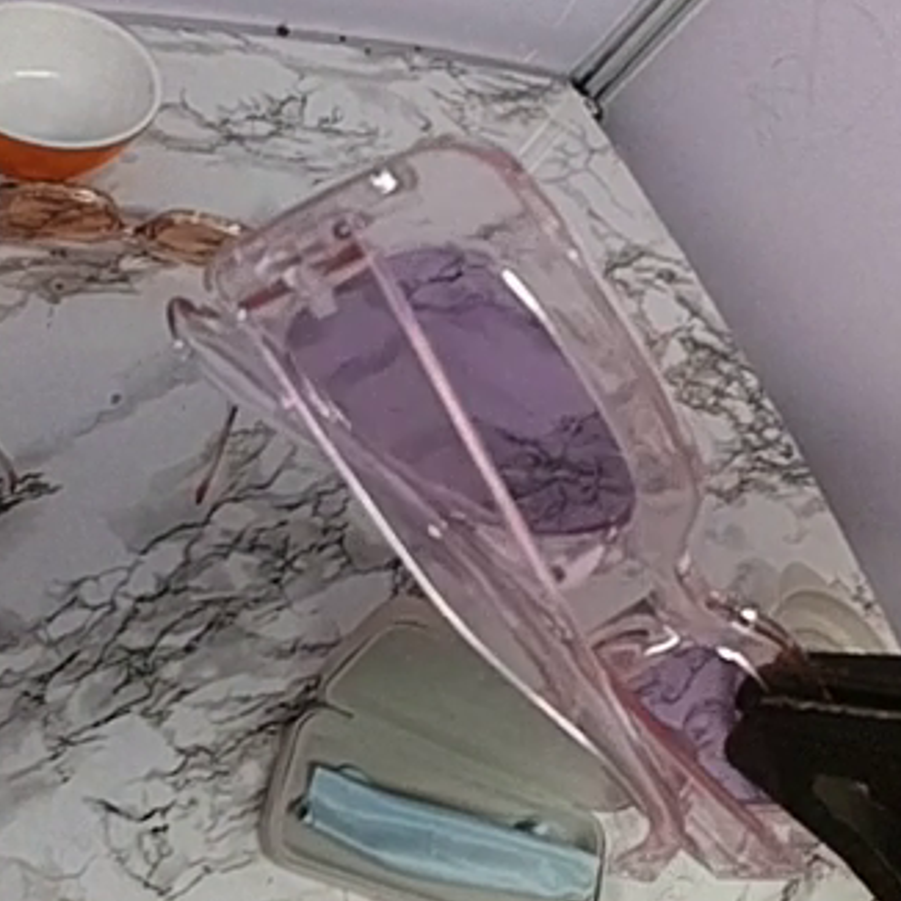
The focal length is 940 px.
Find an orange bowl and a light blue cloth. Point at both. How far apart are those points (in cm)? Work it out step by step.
Orange bowl: pixel (53, 87), depth: about 43.4 cm
Light blue cloth: pixel (435, 844), depth: about 38.3 cm
Gap in the image plane: about 42.6 cm
Depth gap = 43.4 - 38.3 = 5.1 cm
Total distance = sqrt(gap in the image plane^2 + depth gap^2) = sqrt(42.6^2 + 5.1^2) = 42.9 cm
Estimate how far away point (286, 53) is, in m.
0.593
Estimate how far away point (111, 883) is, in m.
0.315
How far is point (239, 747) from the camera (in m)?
0.368
